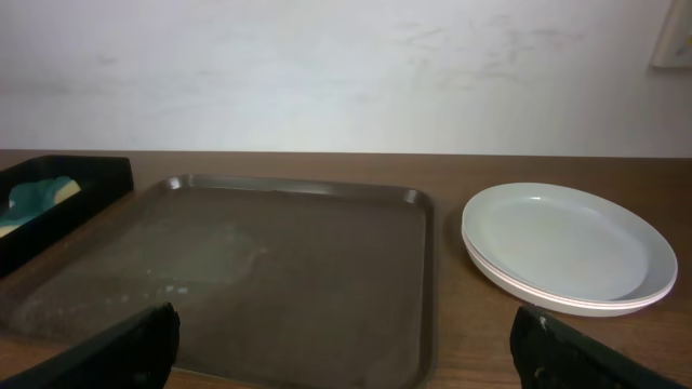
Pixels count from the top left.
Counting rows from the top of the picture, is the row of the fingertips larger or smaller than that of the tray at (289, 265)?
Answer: larger
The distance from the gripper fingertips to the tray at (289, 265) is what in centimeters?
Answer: 28.5 cm
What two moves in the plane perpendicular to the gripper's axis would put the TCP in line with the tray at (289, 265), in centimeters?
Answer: left 5.8 cm, down 15.2 cm
